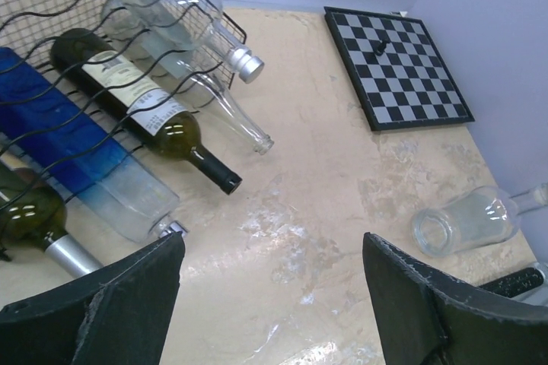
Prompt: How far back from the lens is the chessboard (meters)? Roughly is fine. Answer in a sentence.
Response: Judging by eye, the chessboard is 0.72m from the camera.

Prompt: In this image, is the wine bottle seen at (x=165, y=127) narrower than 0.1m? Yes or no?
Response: Yes.

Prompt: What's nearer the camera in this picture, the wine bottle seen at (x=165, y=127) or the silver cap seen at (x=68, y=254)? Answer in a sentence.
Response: When the wine bottle seen at (x=165, y=127) and the silver cap seen at (x=68, y=254) are compared by distance to the camera, the closer is the silver cap.

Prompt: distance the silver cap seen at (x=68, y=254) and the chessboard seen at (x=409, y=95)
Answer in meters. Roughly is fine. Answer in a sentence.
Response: As the crow flies, the silver cap seen at (x=68, y=254) to the chessboard seen at (x=409, y=95) is 0.69m.

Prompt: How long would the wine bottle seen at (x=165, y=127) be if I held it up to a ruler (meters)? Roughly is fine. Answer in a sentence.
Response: The span of the wine bottle seen at (x=165, y=127) along its longest direction is 0.29m.

